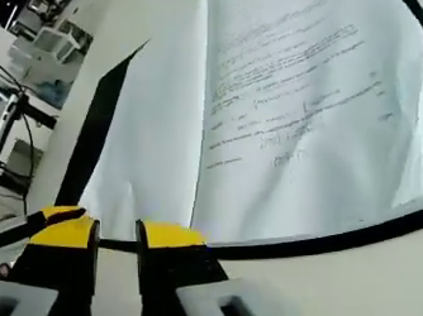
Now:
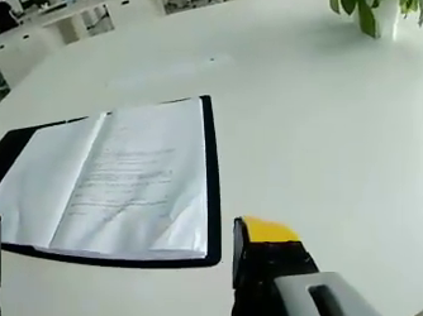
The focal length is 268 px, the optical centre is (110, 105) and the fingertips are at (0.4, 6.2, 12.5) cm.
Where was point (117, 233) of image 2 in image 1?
[312, 182]
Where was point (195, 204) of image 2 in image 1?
out of view
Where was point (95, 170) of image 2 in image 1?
[229, 72]
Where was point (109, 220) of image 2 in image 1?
[288, 158]
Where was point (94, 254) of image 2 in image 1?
[277, 241]
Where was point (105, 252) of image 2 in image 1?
[300, 231]
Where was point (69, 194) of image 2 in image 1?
[199, 130]
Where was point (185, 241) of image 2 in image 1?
out of view
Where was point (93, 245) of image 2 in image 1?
[271, 224]
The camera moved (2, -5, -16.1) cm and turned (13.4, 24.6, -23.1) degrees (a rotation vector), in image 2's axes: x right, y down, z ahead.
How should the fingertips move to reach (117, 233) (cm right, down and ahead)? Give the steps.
Same point in image 1: (312, 182)
Lens distortion: too large to triangulate
Estimated depth ≈ 27.7 cm
Right of the camera ≈ 0.7 cm
Down from the camera ≈ 14.4 cm
Offset = (right, down, depth) - fingertips = (0.7, 14.4, 27.7) - (0.4, 6.2, 12.5) = (0.3, 8.2, 15.2) cm
Between the fingers? no
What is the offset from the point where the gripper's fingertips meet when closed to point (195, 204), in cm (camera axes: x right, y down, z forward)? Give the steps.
Same point in image 1: out of view, so can't triangulate
Estimated depth ≈ 27.0 cm
Right of the camera ≈ 9.3 cm
Down from the camera ≈ 10.8 cm
Offset = (right, down, depth) - fingertips = (9.3, 10.8, 27.0) - (0.4, 6.2, 12.5) = (8.9, 4.6, 14.5) cm
Between the fingers? no
